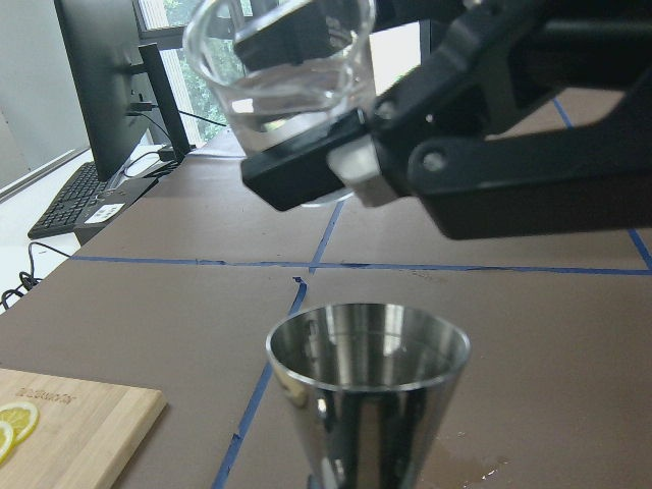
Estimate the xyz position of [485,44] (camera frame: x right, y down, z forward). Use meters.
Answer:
(0.036, -0.046, 0.107)

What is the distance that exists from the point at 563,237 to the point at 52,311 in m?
0.673

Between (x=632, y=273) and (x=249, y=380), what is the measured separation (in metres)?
0.437

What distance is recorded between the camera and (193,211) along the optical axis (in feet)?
2.711

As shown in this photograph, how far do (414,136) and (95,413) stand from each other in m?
0.436

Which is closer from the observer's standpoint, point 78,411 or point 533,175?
point 533,175

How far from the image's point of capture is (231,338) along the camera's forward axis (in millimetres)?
529

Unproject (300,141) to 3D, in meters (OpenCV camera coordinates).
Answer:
(-0.007, -0.029, 0.130)

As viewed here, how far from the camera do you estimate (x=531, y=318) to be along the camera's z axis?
493 mm

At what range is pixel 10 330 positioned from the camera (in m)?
0.596

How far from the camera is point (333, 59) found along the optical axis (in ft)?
0.430

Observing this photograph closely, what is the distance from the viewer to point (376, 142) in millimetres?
122

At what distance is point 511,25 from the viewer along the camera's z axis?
0.107 meters

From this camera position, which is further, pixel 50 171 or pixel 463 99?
pixel 50 171

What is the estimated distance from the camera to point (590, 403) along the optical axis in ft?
1.303

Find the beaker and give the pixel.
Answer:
(290, 87)

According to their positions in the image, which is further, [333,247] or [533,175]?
[333,247]

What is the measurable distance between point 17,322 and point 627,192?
0.698 meters
